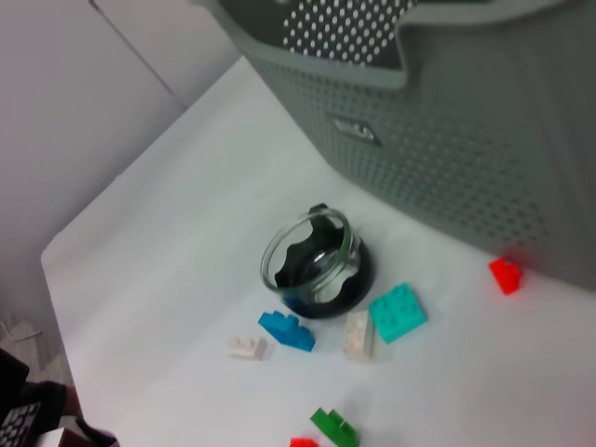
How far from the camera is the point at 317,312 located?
0.397m

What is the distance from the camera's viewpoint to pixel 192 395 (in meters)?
0.450

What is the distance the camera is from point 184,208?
2.129 feet

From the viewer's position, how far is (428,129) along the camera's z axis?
0.284 m

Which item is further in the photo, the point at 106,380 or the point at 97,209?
the point at 97,209

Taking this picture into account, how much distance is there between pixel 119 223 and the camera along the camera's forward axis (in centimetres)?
72.1

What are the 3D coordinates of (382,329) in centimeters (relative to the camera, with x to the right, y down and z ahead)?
(5.2, 6.8, 37.3)

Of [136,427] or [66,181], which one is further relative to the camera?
[66,181]

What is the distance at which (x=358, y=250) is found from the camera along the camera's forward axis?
0.402 m

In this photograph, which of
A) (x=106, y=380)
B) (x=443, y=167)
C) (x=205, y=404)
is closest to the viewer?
(x=443, y=167)

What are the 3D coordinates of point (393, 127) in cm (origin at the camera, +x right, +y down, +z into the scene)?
(5.0, -5.5, 31.3)

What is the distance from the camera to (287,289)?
1.279ft

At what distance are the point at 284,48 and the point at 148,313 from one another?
283 millimetres

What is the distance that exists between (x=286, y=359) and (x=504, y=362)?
159 mm

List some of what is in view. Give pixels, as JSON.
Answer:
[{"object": "teacup", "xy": [317, 266]}]

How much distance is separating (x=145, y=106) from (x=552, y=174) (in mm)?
716

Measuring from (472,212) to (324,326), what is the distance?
14.7cm

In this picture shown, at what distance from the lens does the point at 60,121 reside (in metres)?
0.796
